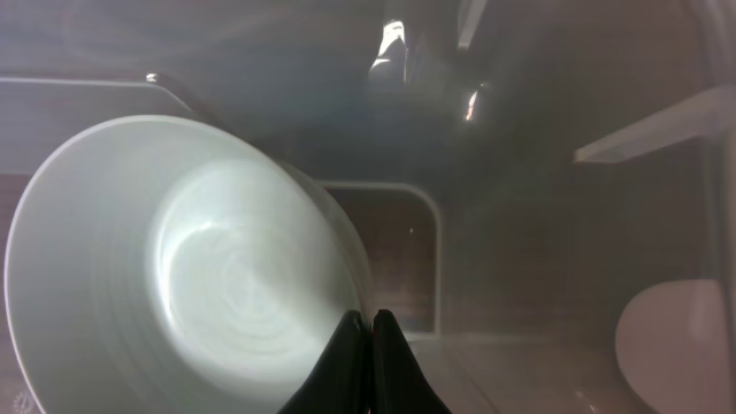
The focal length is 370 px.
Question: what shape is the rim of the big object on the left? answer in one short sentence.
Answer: its rim is round.

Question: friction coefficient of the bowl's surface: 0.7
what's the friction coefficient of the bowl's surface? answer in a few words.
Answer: it's 0.7

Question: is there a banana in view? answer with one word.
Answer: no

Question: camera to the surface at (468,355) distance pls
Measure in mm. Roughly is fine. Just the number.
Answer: 170

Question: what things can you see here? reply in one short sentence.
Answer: there's a white bowl, a clear plastic container or bin, a pale rounded thing at the right edge and dark gripper tips.

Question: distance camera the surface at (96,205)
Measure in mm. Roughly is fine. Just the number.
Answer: 125

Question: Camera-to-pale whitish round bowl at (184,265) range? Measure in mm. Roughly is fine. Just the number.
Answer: 136

